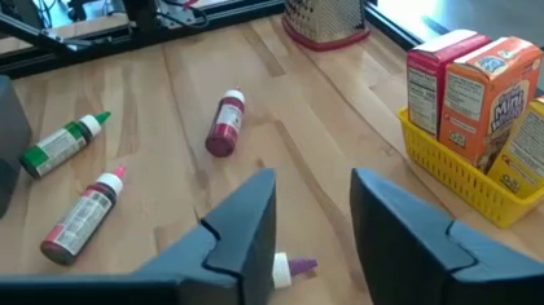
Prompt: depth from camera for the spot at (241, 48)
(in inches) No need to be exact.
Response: 27 inches

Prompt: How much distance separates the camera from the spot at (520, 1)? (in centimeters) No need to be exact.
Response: 242 centimeters

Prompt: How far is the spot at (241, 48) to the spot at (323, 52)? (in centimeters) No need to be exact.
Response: 14 centimeters

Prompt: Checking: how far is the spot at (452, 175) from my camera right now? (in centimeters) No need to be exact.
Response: 40 centimeters

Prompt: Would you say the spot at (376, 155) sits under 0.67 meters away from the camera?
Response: yep

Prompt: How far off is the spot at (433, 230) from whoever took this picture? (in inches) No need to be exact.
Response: 3 inches

